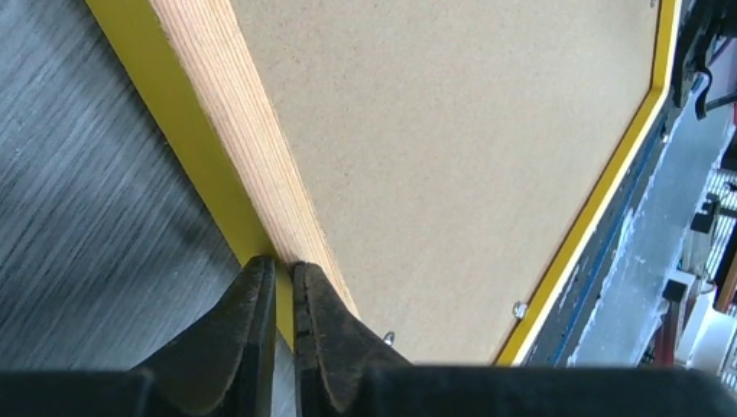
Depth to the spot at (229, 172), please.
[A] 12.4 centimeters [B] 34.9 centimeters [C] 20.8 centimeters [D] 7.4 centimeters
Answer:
A
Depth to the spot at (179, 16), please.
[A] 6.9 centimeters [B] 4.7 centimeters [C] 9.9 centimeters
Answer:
C
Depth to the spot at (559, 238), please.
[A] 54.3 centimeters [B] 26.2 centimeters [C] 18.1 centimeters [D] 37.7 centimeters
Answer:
D
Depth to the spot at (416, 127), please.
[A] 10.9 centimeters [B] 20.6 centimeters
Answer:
B
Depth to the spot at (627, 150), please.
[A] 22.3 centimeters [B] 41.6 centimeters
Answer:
B
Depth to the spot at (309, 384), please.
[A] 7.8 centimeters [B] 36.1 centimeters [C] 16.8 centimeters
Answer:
A
